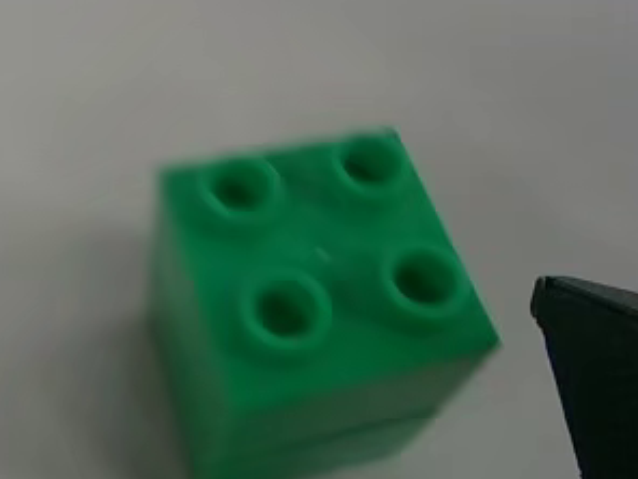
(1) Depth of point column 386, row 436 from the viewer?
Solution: It's roughly 114 millimeters from the lens.
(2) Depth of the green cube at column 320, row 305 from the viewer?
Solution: It's roughly 96 millimeters from the lens.
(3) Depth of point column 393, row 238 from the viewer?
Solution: It's roughly 105 millimeters from the lens.
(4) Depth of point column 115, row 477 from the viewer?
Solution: It's roughly 113 millimeters from the lens.
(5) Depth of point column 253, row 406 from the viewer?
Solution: It's roughly 92 millimeters from the lens.
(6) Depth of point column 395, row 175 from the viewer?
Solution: It's roughly 108 millimeters from the lens.
